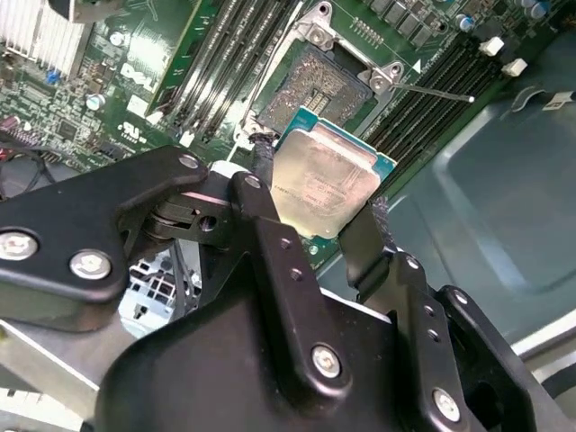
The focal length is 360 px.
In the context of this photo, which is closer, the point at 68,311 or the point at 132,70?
the point at 68,311

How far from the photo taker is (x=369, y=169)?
0.461ft

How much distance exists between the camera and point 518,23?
201 mm

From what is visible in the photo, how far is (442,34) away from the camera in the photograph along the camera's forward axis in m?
0.205

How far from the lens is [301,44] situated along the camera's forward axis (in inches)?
8.26

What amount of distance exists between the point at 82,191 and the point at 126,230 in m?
0.013

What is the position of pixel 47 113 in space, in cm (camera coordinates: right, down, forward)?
(-16.4, -6.9, 24.2)

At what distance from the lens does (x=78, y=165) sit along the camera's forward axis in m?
0.264

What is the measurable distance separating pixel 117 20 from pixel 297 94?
0.114 metres

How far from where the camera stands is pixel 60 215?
0.067 metres

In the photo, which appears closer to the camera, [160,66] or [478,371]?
[478,371]

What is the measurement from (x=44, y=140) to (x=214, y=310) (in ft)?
0.837

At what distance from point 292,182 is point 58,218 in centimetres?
9.0

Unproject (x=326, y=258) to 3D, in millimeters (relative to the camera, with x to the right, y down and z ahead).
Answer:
(34, 38, 308)

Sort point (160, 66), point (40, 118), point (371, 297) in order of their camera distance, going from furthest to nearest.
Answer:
1. point (40, 118)
2. point (160, 66)
3. point (371, 297)

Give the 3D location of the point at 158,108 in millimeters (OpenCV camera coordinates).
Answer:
(-78, -64, 217)

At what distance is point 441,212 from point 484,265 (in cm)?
5.2

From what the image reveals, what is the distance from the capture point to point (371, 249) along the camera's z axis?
13.4 centimetres

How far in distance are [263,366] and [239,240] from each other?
37 mm

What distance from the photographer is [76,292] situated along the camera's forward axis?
2.21 inches

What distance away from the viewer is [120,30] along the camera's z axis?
21.1 centimetres

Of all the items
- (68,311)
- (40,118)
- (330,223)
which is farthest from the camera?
(40,118)

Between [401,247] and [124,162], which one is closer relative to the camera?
[124,162]
